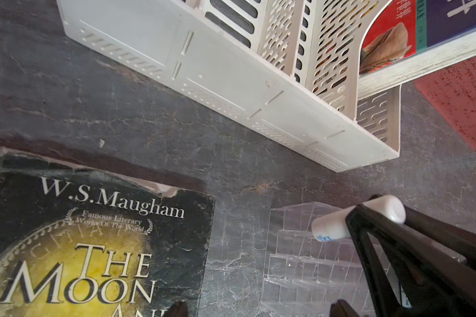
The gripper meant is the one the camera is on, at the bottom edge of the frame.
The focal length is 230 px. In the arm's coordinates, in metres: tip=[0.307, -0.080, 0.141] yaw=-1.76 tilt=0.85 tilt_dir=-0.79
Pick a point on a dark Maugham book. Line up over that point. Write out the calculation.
Dark Maugham book: pixel (73, 250)
Going straight down, the gripper lands at: (187, 273)
Offset right in the image: about -0.076 m
Offset up in the image: about 0.020 m
Image right, in the arm's axes = (cos(yaw), sin(yaw)) = (cos(-1.76), sin(-1.76)) = (-0.188, -0.982)
Image up, in the arm's axes = (-sin(yaw), cos(yaw)) = (0.982, -0.188)
Move = offset right * image right + offset up * image up = -0.076 * (-0.188, -0.982) + 0.020 * (0.982, -0.188) = (0.034, 0.071) m
Goal = tip + move = (0.307, -0.080) + (0.034, 0.071) = (0.341, -0.009) m
Length of the move = sqrt(0.034^2 + 0.071^2) = 0.079 m
Lined up to begin with (within 0.02 m)? 0.079 >= 0.02, so no
